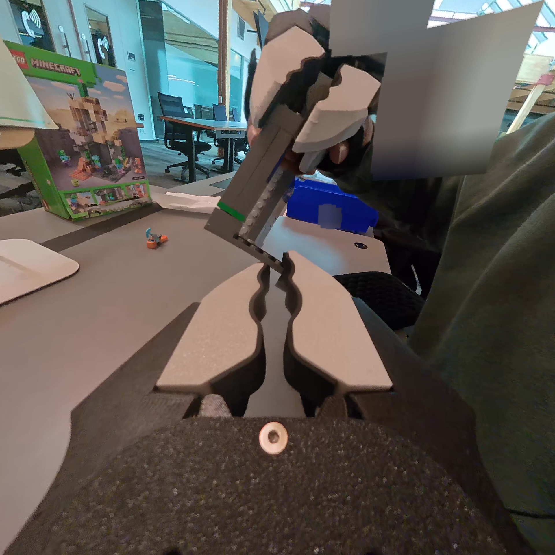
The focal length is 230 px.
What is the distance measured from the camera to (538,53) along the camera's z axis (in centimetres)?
414.5

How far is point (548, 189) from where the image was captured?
0.203m

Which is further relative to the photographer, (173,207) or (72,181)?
(173,207)

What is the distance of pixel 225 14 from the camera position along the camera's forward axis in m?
4.017

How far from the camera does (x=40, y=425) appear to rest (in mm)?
189

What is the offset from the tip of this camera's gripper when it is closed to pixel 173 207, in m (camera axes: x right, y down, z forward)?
(-0.254, -0.161, 0.426)

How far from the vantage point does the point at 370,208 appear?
0.683 m

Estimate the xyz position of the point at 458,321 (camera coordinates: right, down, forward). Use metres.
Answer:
(0.159, 0.038, 0.205)

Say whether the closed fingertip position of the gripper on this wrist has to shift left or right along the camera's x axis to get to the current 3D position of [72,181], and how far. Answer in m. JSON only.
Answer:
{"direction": "left", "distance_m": 0.396}

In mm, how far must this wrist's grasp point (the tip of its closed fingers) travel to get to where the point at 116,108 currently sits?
580

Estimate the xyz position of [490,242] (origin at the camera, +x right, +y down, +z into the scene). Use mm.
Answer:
(205, -33, 225)

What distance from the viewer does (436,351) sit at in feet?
0.731

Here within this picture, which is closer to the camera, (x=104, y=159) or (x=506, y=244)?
(x=506, y=244)

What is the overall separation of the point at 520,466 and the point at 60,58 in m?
0.738

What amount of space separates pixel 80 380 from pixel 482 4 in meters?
5.619

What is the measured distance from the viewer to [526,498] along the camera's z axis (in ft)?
0.417

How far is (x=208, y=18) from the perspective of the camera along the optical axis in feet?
16.346

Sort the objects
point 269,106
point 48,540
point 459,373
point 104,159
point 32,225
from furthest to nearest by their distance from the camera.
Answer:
point 104,159 → point 32,225 → point 459,373 → point 269,106 → point 48,540

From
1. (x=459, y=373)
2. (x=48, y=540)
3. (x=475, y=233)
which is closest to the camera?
(x=48, y=540)

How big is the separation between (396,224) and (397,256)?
627 mm

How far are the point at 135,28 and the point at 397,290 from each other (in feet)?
23.067

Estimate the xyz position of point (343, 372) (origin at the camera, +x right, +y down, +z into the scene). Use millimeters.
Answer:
(19, 27, 67)

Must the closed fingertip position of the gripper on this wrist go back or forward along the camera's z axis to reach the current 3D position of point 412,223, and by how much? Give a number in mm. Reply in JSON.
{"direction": "forward", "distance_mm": 183}

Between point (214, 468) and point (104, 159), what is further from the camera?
point (104, 159)

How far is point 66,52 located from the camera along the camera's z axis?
12.033 feet

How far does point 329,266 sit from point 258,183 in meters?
0.378
